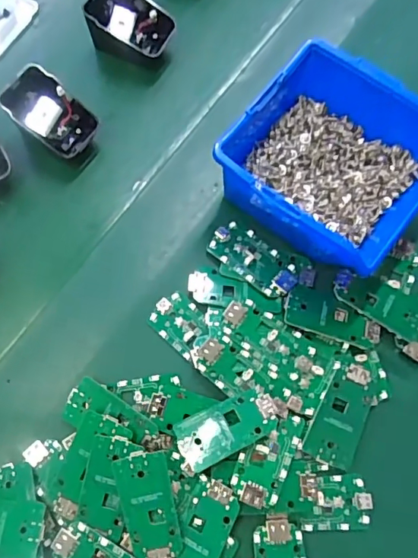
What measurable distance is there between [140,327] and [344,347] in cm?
13.5

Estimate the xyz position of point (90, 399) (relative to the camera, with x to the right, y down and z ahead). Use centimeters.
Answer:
(-7.6, 7.7, 29.0)

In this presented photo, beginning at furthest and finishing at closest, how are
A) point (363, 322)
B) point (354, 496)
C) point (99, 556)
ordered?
1. point (363, 322)
2. point (354, 496)
3. point (99, 556)

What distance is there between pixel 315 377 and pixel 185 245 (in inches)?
4.93

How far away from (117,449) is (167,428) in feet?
0.12

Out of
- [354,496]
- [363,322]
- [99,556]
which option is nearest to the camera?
[99,556]

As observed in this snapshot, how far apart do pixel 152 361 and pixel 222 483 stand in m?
0.09

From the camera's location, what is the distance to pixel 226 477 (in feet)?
0.95

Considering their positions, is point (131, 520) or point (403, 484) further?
point (403, 484)

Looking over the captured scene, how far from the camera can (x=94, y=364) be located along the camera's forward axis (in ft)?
1.01

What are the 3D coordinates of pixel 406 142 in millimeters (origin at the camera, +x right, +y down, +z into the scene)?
(129, -89, 348)

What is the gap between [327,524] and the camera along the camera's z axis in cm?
29.1

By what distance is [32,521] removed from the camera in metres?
0.26

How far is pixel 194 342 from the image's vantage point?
32.0 cm

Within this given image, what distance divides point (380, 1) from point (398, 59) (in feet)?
0.21

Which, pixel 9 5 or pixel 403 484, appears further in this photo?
pixel 9 5

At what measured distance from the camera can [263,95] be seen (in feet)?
1.04

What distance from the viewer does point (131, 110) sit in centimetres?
38.9

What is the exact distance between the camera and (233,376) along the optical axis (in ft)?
1.00

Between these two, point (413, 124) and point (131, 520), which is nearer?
point (131, 520)

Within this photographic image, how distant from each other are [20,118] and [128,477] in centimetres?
26.9

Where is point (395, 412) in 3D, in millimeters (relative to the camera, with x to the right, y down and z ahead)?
(118, 88, 321)

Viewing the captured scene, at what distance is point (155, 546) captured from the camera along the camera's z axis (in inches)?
10.28
